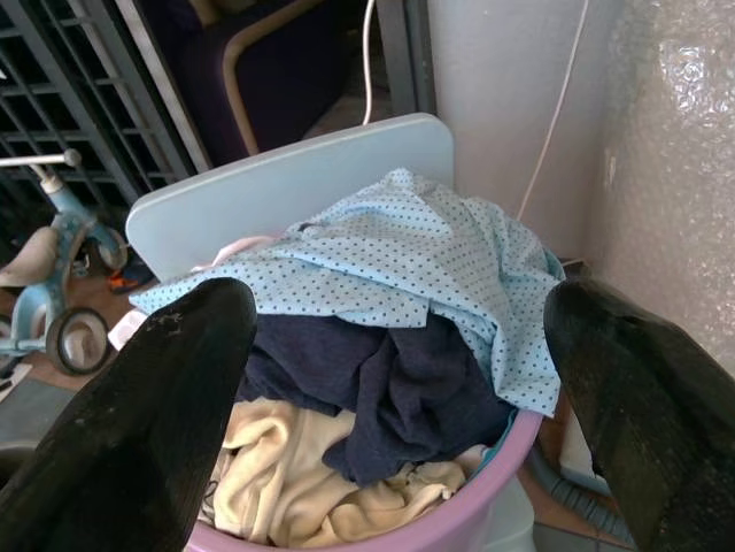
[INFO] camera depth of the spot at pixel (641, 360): 68mm
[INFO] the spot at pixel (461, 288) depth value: 288mm
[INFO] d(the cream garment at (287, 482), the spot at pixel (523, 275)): 231mm
